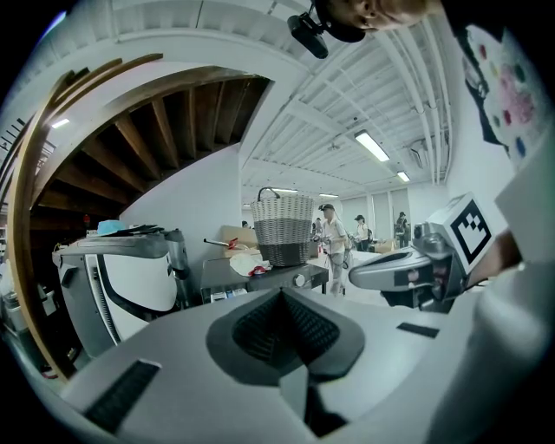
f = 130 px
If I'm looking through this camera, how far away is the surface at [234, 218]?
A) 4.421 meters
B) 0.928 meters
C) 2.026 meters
C)
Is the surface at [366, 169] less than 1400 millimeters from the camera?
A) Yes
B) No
B)
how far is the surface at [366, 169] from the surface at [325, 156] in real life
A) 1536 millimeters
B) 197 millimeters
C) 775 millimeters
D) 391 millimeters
A)
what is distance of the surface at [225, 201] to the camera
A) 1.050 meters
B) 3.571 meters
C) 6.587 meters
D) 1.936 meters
D)
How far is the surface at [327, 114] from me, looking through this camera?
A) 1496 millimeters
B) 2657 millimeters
A)
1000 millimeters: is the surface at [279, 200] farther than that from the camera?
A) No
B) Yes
A)
